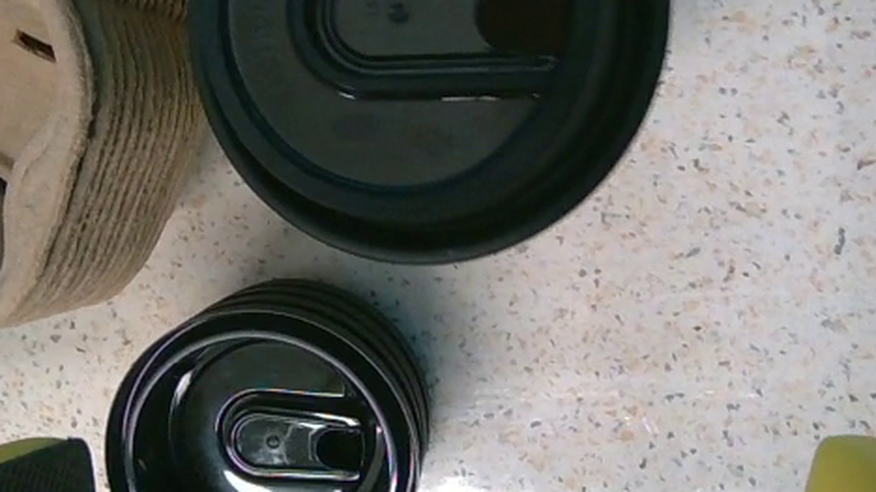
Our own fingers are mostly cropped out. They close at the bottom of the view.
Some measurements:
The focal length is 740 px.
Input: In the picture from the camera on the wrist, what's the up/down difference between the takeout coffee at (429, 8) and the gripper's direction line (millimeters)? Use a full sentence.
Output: The up/down move of the end effector in its own frame that lines it up with the takeout coffee at (429, 8) is 47 mm up.
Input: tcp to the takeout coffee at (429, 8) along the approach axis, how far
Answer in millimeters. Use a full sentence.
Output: In the pointing direction, the distance still to close between the jaws and the takeout coffee at (429, 8) is 56 mm.
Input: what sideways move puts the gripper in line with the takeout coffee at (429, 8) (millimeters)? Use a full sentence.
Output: The left-right offset of the takeout coffee at (429, 8) with respect to the end effector is 2 mm left.
